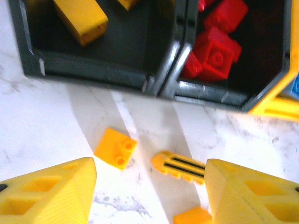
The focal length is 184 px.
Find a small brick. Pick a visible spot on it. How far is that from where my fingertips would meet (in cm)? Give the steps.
Where the fingertips would meet: pixel (150, 168), depth ≈ 9.5 cm
Small brick: pixel (115, 147), depth ≈ 17.9 cm
Forward = object depth - fingertip depth = 17.9 - 9.5 = 8.4 cm
Right of the fingertips ≈ -3.4 cm
Down from the fingertips ≈ 0.6 cm
Total distance = √(forward² + right² + down²) = √(8.4² + (-3.4)² + 0.6²) = 9.1 cm
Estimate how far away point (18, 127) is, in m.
0.175
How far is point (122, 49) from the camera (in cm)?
20.8
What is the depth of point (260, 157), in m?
0.265
